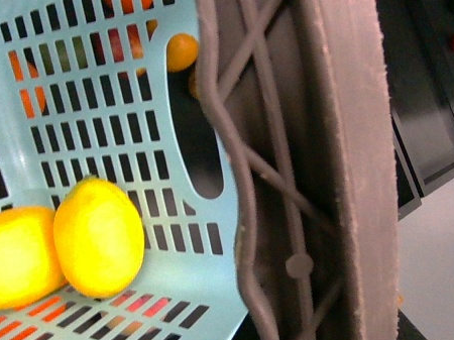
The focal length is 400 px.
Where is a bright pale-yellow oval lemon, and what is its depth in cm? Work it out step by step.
Location: (99, 235)
Edge pixels: (98, 179), (98, 297)
Apparent size = 297 - 179 = 118 px
Real size ~ 8.0 cm
Distance = focal length * real size / apparent size = 400 * 8.0 / 118 = 27.1 cm
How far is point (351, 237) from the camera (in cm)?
6.4
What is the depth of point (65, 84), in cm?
28.0
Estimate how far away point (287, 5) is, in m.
0.064
